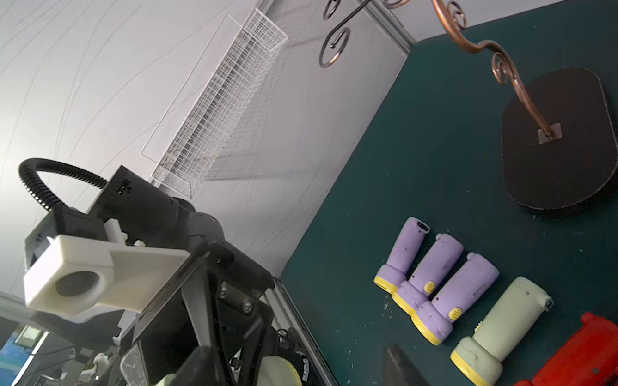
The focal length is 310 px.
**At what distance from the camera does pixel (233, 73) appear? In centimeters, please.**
69.5 cm

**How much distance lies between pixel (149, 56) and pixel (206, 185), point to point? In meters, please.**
0.290 m

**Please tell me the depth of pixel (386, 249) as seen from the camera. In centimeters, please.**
58.7 cm

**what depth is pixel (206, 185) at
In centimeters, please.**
74.3 cm

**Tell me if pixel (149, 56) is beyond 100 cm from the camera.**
no

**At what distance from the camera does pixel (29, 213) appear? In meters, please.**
0.620 m

